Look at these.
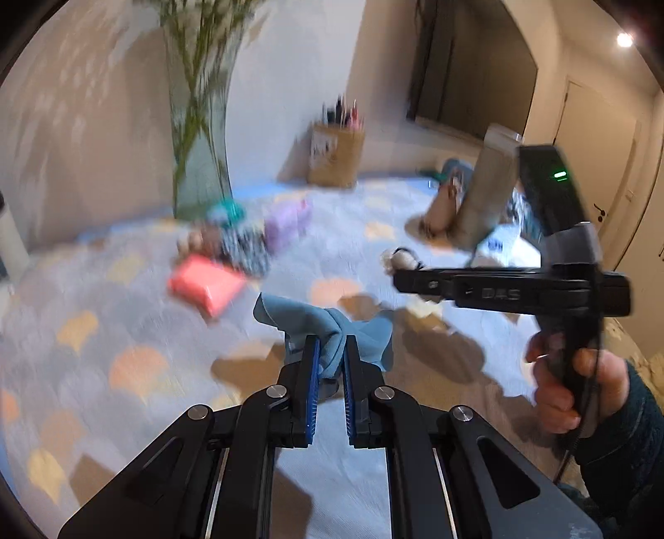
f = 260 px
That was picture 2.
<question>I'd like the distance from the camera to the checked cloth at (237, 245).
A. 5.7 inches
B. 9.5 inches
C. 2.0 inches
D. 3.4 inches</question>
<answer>B.</answer>
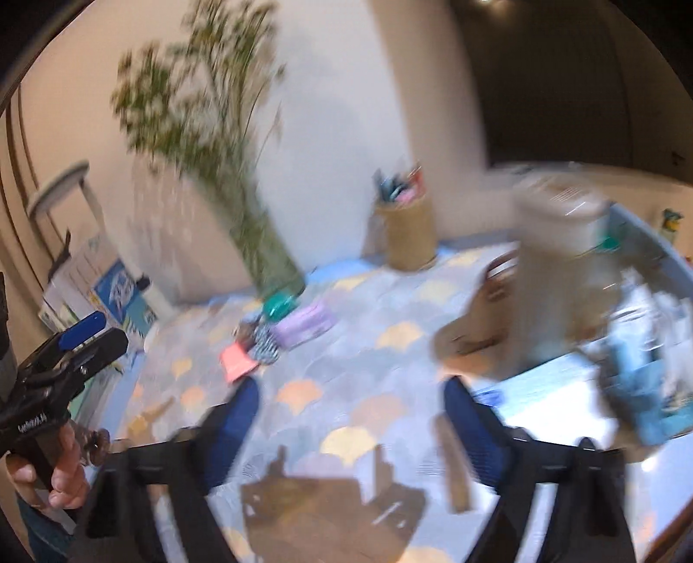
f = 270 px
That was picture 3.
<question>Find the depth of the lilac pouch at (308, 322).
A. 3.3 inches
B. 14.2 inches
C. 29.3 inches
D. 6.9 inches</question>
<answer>B.</answer>
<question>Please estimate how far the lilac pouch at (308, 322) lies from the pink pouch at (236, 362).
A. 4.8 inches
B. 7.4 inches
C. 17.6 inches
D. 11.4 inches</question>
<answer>A.</answer>
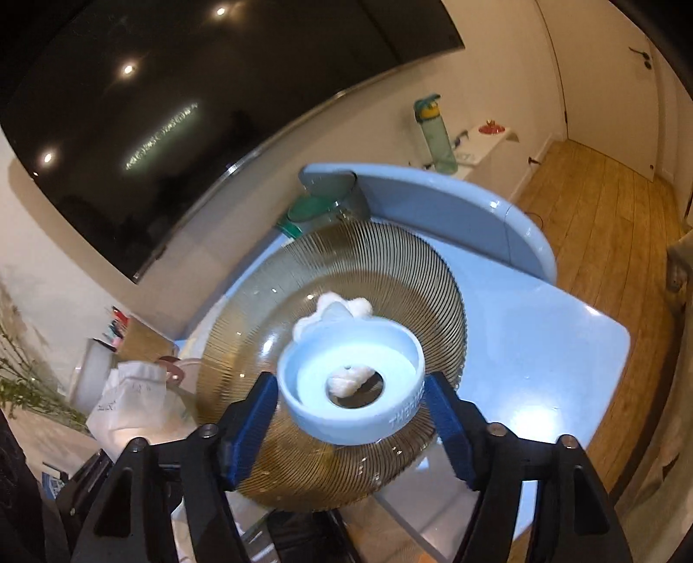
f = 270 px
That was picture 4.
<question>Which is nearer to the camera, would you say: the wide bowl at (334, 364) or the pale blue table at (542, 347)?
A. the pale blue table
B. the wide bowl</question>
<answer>B.</answer>
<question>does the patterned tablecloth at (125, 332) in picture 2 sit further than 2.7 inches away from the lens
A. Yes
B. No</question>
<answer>A.</answer>
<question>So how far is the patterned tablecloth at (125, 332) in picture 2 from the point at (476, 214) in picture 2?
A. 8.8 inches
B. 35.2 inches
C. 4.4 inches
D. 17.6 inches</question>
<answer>D.</answer>
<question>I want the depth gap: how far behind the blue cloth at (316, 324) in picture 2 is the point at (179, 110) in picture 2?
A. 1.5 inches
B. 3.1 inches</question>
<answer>B.</answer>
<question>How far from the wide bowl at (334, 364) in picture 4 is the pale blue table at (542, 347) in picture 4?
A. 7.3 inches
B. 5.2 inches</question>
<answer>A.</answer>
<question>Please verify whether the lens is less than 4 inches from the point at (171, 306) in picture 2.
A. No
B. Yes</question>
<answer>A.</answer>
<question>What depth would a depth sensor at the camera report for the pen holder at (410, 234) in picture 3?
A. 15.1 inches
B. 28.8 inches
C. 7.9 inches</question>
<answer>A.</answer>
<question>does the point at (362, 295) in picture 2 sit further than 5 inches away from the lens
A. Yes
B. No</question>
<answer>A.</answer>
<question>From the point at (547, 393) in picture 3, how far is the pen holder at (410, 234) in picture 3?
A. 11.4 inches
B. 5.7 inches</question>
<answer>A.</answer>
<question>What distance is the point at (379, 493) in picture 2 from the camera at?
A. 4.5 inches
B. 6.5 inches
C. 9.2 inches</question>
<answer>A.</answer>
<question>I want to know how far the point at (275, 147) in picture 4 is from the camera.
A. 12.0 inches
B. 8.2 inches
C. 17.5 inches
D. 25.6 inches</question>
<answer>C.</answer>
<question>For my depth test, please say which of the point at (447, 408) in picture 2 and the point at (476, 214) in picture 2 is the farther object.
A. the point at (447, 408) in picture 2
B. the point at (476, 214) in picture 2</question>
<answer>B.</answer>
